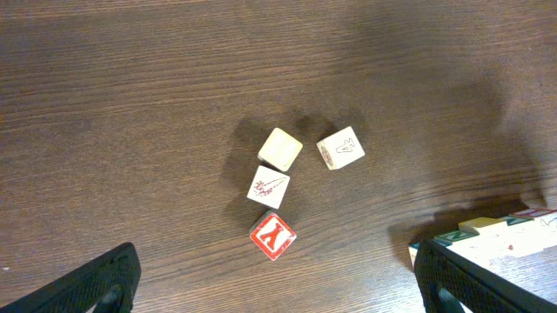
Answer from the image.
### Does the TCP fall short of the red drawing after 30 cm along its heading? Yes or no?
no

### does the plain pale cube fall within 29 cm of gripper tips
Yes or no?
yes

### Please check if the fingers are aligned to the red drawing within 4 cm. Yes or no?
no

